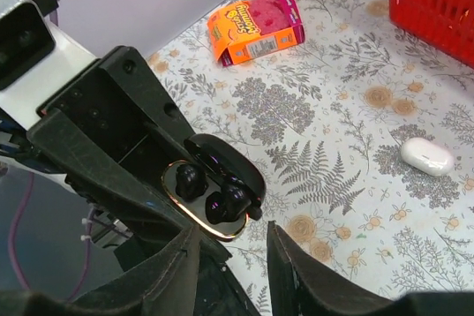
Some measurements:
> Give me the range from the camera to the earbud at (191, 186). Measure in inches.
The depth is 7.1 inches.
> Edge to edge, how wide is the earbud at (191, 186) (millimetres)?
Somewhere near 16 millimetres.
